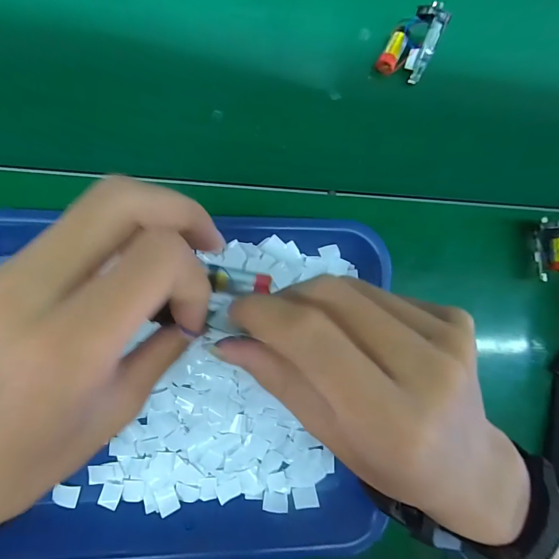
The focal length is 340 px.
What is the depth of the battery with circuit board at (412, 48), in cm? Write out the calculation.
Opposite edges: (433, 1), (394, 72)
Real size: about 6.8 cm
Size in pixels = sqrt((433 - 394)^2 + (72 - 1)^2) = 81 px
Depth = focal length * real size / size in pixels = 340 * 6.8 / 81 = 28.5 cm
